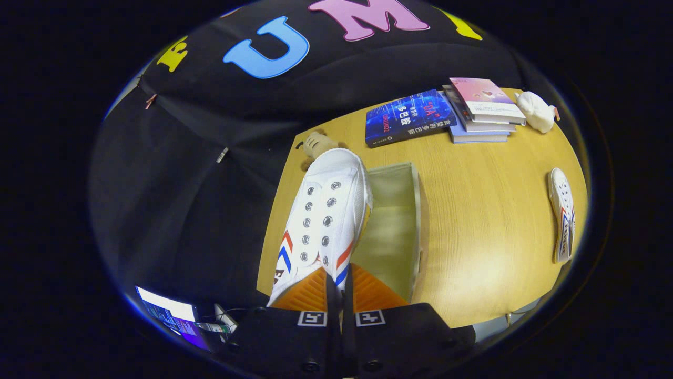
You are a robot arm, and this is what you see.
3D distance between the white canvas shoe at (326, 210) and the blue book at (410, 117) (cm): 42.5
distance the small brown plush toy at (317, 145) to the wooden table at (483, 221) (cm): 54.9
the wooden table at (483, 221) vs pixel (441, 119) farther: pixel (441, 119)
the blue book at (410, 117) camera distance (cm): 40.5
far object pixel (224, 218) vs the white canvas shoe at (326, 210): pixel (224, 218)
estimated depth of the small brown plush toy at (317, 145) (cm): 56.7
pixel (383, 150) depth (cm): 48.6
more distant: pixel (467, 231) or pixel (334, 232): pixel (467, 231)
